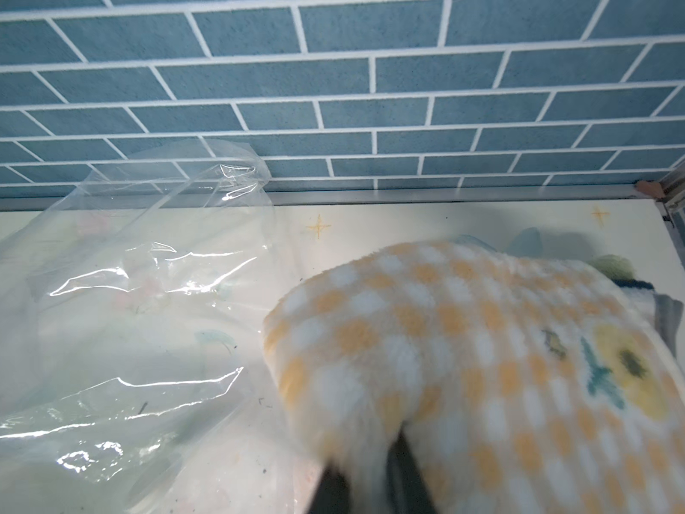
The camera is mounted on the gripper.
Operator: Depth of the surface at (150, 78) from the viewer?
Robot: Close to 30.3 cm.
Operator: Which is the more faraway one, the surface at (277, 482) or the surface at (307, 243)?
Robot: The surface at (307, 243) is deeper.
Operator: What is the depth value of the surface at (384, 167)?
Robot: Around 38.9 cm.
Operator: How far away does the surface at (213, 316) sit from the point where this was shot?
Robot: About 37.4 cm from the camera.
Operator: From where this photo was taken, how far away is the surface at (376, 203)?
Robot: About 41.3 cm.
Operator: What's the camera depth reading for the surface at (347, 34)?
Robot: It's about 25.1 cm away.
